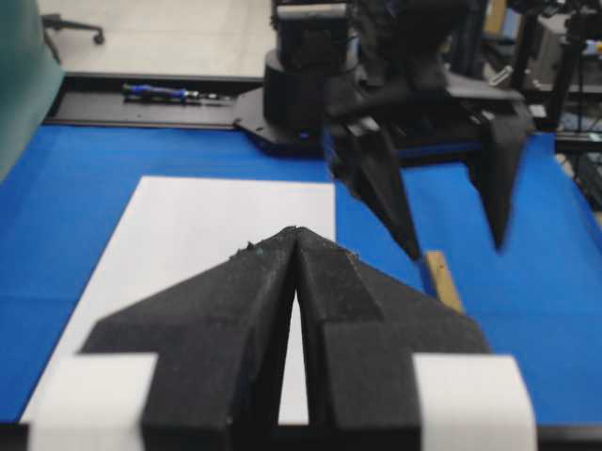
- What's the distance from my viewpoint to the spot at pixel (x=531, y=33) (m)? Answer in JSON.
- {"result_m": 0.873}
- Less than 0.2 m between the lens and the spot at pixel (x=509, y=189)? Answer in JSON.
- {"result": false}
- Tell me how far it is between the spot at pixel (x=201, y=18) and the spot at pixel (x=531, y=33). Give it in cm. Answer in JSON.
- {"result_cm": 289.5}
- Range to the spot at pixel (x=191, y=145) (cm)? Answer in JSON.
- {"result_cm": 77.7}
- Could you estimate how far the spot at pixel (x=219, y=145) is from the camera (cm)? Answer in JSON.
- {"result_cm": 77.8}
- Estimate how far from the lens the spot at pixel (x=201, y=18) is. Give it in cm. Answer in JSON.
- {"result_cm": 346.8}
